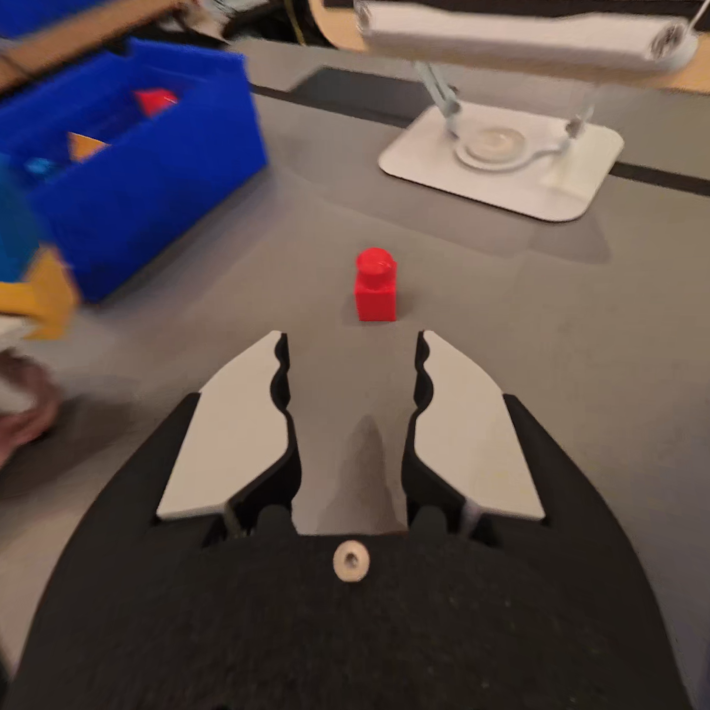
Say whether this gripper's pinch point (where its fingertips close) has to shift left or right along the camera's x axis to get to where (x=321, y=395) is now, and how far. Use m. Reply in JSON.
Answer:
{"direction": "left", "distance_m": 0.025}

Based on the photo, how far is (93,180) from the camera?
0.814 ft

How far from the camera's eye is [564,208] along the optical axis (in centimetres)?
28.3

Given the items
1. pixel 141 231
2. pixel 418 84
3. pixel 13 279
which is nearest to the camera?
pixel 13 279

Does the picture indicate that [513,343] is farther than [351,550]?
Yes

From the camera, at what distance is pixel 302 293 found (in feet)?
0.917

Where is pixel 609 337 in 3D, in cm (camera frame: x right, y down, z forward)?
(18.9, -1.3, 22.2)

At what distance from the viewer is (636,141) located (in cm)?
32.0

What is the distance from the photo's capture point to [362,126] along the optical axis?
40.5 centimetres

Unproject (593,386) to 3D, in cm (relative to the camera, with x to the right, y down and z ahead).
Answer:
(16.6, 2.2, 20.7)

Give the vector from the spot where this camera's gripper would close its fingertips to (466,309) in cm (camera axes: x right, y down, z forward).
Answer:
(9.4, -2.8, 10.6)

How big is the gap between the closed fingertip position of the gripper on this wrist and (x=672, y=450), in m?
0.211

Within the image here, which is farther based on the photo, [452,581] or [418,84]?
[418,84]

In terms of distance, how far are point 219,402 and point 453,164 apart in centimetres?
37.0

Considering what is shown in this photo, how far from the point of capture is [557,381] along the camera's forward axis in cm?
21.2

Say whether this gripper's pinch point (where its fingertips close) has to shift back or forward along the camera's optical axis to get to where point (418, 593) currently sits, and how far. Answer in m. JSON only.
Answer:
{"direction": "back", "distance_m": 0.098}

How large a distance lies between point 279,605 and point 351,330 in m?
0.218

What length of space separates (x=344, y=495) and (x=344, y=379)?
8.2 centimetres

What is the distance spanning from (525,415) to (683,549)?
17.5 centimetres

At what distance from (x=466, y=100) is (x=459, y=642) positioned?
0.544m

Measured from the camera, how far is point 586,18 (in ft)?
0.547

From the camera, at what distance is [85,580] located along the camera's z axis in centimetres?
5.0

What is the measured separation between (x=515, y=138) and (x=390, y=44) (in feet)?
0.595

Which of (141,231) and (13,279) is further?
(141,231)

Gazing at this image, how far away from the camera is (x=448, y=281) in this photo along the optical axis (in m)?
0.266

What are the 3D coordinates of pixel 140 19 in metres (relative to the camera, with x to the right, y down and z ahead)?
(-0.376, -0.589, 0.522)

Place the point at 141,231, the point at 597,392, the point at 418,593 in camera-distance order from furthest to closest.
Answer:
the point at 141,231 → the point at 597,392 → the point at 418,593
